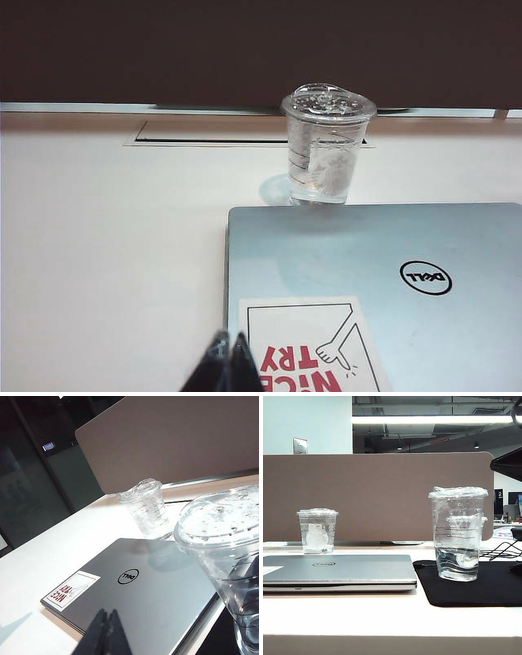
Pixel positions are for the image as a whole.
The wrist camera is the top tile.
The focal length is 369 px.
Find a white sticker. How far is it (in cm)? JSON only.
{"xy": [310, 342], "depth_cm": 25.0}
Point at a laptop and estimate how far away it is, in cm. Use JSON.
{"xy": [391, 244], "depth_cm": 34.5}
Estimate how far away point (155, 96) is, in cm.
68.0
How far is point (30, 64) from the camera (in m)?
0.635
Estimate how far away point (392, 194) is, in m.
0.470
